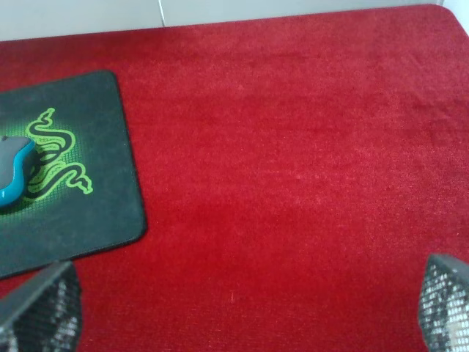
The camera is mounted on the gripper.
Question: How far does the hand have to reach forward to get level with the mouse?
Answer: 13.7in

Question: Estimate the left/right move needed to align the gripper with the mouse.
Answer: 8.6in to the left

